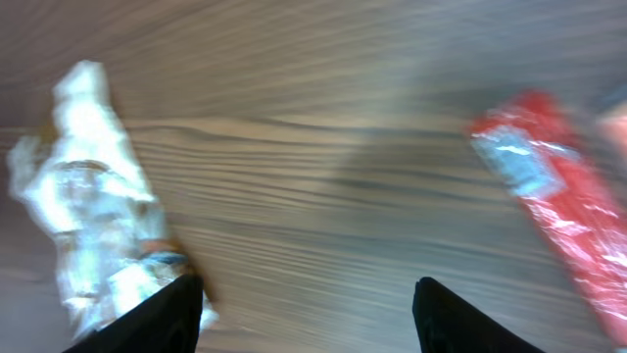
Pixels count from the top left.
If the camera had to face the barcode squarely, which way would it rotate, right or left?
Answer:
right
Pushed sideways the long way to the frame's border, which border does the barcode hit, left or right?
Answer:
left
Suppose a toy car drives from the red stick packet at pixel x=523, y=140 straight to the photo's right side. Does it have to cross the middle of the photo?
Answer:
no
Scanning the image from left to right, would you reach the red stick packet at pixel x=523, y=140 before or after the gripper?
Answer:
after
